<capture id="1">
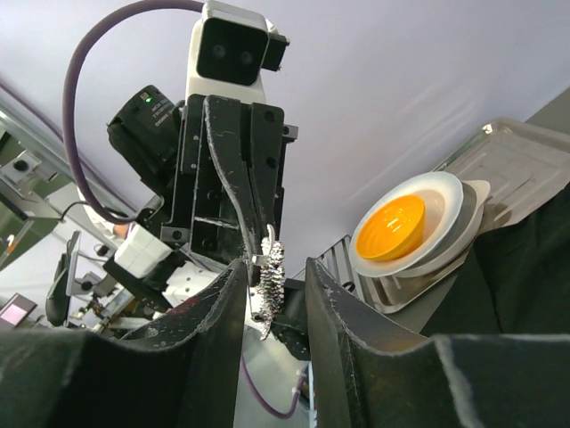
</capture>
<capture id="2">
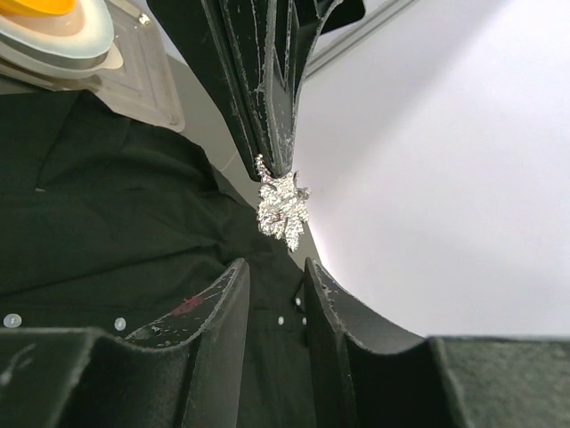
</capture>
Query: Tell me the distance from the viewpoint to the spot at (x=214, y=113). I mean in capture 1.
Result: 8.1 inches
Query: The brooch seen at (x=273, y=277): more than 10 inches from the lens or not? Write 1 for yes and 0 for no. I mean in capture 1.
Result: 0
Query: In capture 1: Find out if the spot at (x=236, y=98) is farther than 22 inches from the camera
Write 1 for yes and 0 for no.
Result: 0
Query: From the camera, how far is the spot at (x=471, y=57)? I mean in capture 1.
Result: 23.3 inches
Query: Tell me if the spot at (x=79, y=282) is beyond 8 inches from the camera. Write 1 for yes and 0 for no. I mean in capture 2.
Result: 1
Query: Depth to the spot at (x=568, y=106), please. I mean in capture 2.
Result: 22.8 inches
